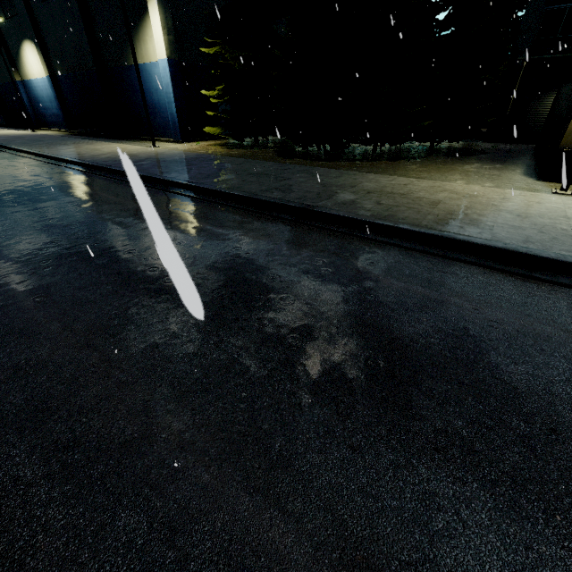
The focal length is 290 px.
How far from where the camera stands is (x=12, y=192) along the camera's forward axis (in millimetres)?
9914

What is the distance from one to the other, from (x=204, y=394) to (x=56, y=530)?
133cm

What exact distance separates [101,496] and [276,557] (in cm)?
137

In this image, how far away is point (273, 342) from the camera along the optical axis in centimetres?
354

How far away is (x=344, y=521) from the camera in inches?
79.2

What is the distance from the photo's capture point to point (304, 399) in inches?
113

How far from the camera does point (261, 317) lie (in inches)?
156

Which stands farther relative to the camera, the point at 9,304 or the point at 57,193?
the point at 57,193

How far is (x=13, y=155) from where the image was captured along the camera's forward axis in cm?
1745

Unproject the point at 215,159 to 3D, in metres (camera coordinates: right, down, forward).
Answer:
(-3.52, -6.34, 14.34)

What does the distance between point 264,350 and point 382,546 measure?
6.61 ft

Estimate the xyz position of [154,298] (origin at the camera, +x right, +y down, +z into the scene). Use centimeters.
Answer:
(-202, 19, 439)

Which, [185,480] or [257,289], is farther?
[257,289]

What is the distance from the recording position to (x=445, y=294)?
4.44m

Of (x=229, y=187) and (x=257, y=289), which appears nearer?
(x=257, y=289)

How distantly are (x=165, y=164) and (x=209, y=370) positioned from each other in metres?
12.7

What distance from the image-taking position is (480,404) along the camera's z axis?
110 inches

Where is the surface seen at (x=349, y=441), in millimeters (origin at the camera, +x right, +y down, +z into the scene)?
(550, 1354, 2498)

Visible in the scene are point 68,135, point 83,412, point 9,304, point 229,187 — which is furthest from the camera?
point 68,135

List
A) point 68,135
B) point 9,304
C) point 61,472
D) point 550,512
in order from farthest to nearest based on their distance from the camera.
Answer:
point 68,135
point 9,304
point 61,472
point 550,512

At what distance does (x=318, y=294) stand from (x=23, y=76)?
50.0 m

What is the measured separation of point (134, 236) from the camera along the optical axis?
21.3 ft

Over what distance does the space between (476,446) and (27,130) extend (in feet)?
175
